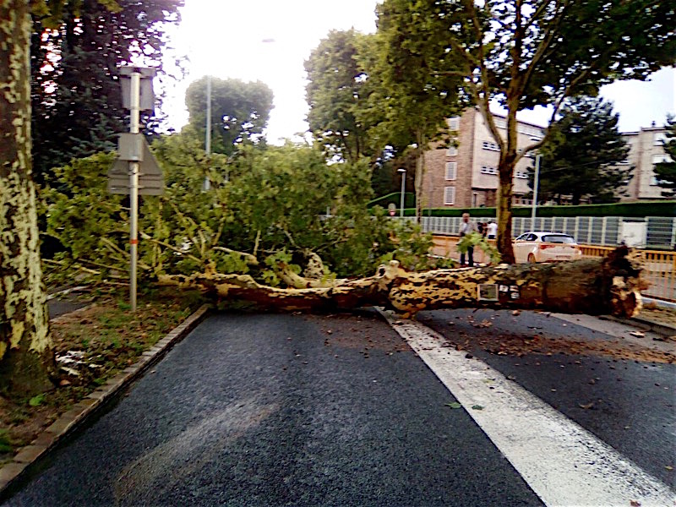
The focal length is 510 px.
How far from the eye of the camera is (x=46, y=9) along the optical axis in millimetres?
4988

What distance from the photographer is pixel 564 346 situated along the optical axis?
21.5ft

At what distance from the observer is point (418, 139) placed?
72.4ft

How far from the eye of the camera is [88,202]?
8.71 metres

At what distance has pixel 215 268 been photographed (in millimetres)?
9352

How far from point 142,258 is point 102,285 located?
1220 mm

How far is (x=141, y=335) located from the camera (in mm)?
6570

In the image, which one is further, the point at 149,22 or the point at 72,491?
the point at 149,22

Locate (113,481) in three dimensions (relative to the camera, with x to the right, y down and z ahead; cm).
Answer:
(-131, 133, 298)

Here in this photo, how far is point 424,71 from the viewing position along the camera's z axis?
14203 mm

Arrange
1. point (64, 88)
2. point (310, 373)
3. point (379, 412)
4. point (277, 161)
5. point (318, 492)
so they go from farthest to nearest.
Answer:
point (64, 88), point (277, 161), point (310, 373), point (379, 412), point (318, 492)

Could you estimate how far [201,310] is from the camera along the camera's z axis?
893cm

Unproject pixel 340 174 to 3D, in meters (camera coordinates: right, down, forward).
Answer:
(0.04, -1.59, 10.30)

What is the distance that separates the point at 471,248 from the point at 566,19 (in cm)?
651

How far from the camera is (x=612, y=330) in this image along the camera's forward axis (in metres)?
7.84

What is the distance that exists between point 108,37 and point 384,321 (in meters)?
11.6

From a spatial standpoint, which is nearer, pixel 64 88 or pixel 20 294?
pixel 20 294

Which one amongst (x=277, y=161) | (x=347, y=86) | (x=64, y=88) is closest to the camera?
(x=277, y=161)

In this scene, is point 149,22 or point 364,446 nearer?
point 364,446

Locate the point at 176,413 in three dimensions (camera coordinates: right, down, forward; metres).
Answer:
(-1.29, 1.28, 4.09)

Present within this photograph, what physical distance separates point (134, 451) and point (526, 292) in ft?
17.4

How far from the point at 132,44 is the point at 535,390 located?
48.8 ft

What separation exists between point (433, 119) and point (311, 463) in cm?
1431
